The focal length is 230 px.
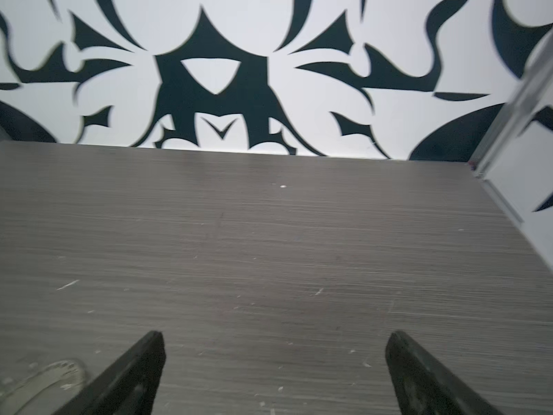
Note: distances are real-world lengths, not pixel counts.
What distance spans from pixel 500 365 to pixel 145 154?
0.679 meters

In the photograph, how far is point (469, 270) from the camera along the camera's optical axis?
1.078 feet

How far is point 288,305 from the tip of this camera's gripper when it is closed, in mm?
213

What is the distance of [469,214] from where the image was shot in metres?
0.404

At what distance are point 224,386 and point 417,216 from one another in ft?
1.225

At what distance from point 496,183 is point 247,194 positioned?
0.530 m

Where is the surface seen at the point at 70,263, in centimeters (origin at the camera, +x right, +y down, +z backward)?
(-30.3, 7.7, -34.2)

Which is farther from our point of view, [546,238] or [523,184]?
[523,184]

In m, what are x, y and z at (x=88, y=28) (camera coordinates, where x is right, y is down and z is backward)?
(-0.358, -0.321, -0.448)

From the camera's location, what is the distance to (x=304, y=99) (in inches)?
19.33

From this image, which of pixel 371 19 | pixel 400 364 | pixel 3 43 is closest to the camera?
pixel 400 364

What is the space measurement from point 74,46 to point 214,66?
0.929 ft

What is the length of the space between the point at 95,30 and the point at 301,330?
61.5 cm

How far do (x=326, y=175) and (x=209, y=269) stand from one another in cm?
28.9

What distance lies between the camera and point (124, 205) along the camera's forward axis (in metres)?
0.427

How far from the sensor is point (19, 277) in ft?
1.075

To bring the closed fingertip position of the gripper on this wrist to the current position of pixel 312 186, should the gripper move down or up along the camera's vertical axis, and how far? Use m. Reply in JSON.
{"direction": "up", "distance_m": 0.089}

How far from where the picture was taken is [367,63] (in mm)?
439

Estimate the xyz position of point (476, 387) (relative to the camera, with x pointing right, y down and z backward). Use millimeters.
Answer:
(53, 44, -61)

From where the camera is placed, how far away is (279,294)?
30.7cm

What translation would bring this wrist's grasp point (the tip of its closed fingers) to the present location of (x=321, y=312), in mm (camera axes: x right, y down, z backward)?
(57, 71, -195)

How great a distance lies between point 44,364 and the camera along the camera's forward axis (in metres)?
0.254

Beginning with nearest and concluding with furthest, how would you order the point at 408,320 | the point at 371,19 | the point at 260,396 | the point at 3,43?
the point at 260,396
the point at 408,320
the point at 371,19
the point at 3,43

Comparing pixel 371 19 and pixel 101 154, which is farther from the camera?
pixel 101 154

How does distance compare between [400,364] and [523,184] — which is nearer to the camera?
[400,364]

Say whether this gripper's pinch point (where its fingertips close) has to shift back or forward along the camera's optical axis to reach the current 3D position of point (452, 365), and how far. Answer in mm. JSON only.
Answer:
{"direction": "back", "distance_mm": 26}

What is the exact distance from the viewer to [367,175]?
0.484 meters
